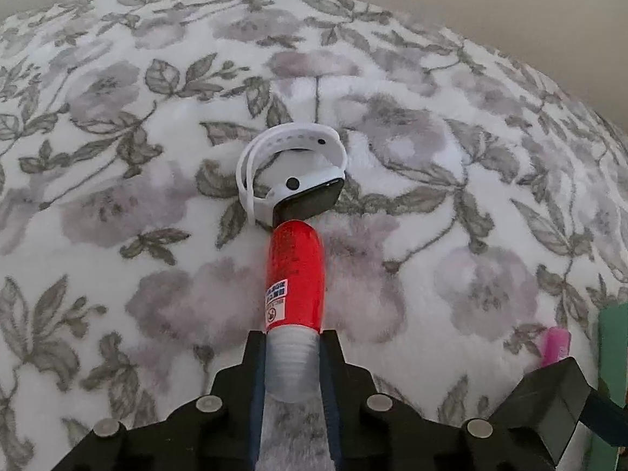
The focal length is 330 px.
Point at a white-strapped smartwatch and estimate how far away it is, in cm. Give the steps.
Location: (303, 198)
Opposite edges: (237, 184), (347, 160)
Size in pixels = √((347 - 237)² + (184 - 160)²) = 113 px
Real size ≈ 5.5 cm
Distance = focal length · real size / size in pixels = 330 · 5.5 / 113 = 16.1 cm
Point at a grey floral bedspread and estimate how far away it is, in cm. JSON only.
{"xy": [59, 256], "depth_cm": 15.1}
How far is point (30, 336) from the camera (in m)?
0.14
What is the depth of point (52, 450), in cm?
11.6
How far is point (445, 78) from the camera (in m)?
0.23
